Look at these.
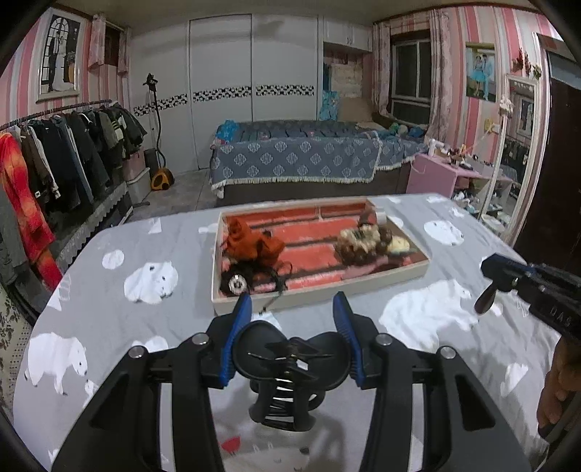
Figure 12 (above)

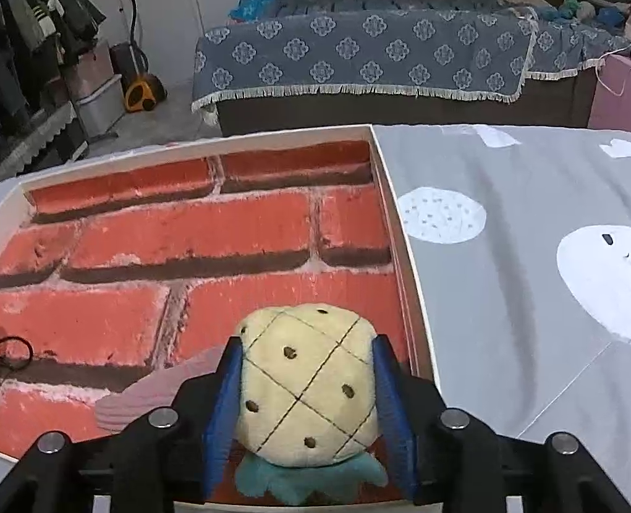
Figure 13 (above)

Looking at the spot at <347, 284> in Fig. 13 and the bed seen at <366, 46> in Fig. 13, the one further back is the bed seen at <366, 46> in Fig. 13.
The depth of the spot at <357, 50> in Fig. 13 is 1.18 metres.
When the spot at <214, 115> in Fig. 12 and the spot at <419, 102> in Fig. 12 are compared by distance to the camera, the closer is the spot at <419, 102> in Fig. 12.
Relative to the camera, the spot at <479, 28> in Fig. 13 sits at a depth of 1.10 metres.
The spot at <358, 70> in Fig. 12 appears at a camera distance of 2.87 metres.
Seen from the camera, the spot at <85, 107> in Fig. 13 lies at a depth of 2.17 metres.
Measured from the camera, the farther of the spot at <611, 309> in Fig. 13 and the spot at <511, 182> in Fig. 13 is the spot at <511, 182> in Fig. 13.
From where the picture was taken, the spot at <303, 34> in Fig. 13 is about 1.14 metres away.
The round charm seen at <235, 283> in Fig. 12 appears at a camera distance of 0.29 metres.
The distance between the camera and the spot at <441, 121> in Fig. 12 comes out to 1.80 metres.
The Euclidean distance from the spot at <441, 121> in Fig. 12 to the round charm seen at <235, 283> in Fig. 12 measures 2.66 metres.
